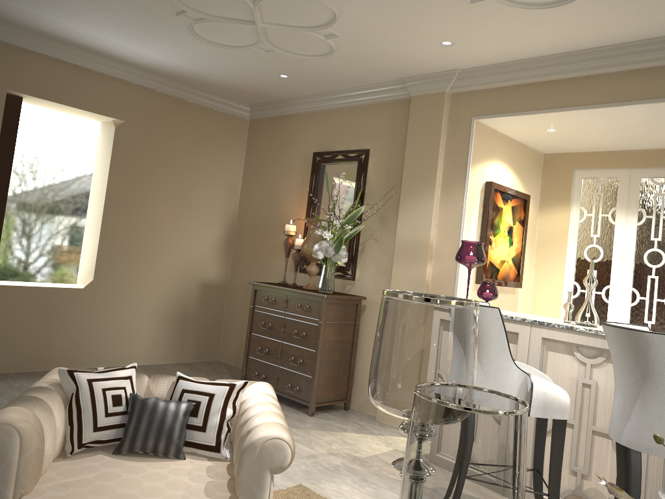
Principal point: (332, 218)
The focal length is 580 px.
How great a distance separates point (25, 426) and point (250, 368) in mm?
2843

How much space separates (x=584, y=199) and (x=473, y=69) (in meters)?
1.38

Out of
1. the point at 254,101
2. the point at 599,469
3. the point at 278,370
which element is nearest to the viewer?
the point at 599,469

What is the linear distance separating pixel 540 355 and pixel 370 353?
4.95ft

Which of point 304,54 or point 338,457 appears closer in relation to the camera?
point 338,457

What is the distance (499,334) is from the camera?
235 cm

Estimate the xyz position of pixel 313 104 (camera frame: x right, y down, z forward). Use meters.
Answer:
(-0.15, -0.95, 4.80)

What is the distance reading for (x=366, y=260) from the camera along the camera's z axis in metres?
4.24

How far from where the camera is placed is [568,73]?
10.9 ft

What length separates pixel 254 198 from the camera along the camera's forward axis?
5.25 m

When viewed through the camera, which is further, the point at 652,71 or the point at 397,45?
the point at 397,45

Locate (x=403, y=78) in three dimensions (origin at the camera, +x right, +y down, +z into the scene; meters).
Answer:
(0.51, -1.00, 4.11)

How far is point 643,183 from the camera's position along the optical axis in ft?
13.2

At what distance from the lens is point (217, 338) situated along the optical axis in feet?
17.3

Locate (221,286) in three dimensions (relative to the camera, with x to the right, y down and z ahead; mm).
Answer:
(-1024, 621, 5288)

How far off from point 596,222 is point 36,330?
4141 mm

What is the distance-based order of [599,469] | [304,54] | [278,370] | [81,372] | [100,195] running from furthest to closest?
[100,195] > [278,370] > [304,54] > [599,469] > [81,372]

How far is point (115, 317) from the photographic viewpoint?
4569 millimetres

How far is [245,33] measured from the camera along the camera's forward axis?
3.57 m

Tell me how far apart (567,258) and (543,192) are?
551 mm

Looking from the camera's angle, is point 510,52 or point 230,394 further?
point 510,52

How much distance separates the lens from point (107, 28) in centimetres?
375

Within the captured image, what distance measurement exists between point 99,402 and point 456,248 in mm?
2475
